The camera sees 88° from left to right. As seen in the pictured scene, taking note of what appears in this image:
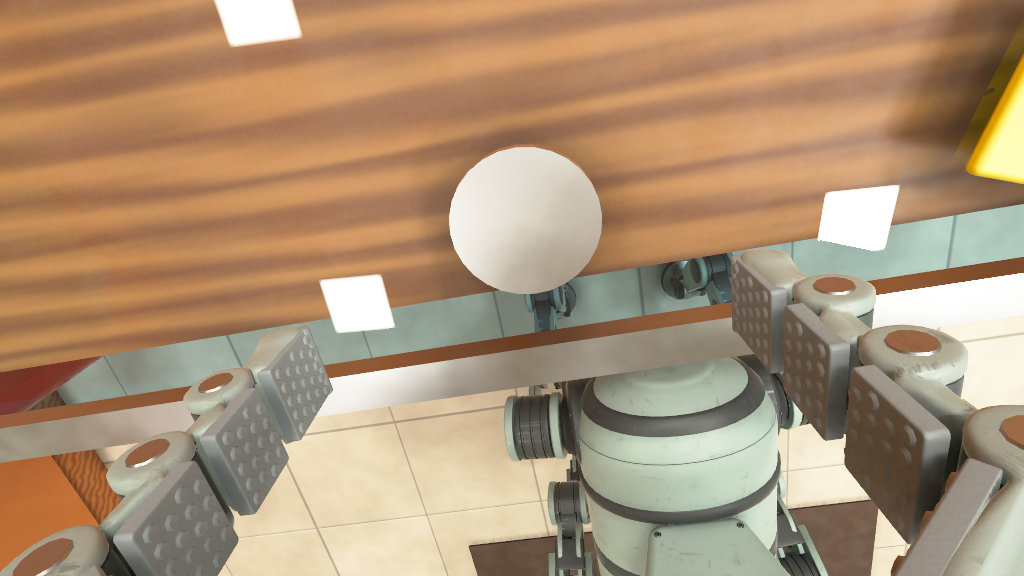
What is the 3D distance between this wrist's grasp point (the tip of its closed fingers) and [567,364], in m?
0.144

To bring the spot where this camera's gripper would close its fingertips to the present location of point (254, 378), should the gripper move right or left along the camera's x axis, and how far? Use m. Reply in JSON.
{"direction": "left", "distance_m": 0.065}

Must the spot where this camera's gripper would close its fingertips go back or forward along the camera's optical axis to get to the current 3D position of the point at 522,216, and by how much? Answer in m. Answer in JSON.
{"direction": "forward", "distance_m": 0.113}

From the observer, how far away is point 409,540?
1.506 metres

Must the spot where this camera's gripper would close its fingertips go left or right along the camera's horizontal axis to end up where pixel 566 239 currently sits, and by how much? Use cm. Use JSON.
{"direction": "right", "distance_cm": 2.6}

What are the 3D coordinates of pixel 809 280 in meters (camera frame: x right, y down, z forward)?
(0.065, -0.002, 0.117)

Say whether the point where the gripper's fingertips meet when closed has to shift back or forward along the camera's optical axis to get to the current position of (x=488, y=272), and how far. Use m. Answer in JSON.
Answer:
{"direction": "forward", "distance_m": 0.126}

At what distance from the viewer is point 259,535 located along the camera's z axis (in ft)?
4.970

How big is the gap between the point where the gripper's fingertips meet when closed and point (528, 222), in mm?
122

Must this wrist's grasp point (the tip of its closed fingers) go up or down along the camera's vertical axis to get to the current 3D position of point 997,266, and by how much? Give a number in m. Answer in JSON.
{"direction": "up", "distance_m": 0.022}

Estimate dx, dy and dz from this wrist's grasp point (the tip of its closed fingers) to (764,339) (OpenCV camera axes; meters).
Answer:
(0.058, 0.001, -0.024)

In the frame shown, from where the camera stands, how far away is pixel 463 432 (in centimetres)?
134.3

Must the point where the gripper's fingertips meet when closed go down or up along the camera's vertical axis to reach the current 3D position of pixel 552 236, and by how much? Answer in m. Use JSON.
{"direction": "up", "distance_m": 0.036}

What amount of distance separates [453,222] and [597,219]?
2.81 inches

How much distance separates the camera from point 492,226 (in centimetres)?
26.5

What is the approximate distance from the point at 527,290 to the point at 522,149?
0.073 meters

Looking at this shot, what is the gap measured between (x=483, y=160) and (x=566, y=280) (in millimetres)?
74

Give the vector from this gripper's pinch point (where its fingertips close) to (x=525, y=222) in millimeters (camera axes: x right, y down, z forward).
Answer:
(5, -43, 114)

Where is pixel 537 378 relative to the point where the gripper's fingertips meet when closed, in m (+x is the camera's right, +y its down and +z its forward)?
(0.012, 0.039, 0.142)

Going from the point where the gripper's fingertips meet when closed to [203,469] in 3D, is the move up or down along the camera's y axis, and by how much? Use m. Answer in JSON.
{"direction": "down", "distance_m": 0.027}
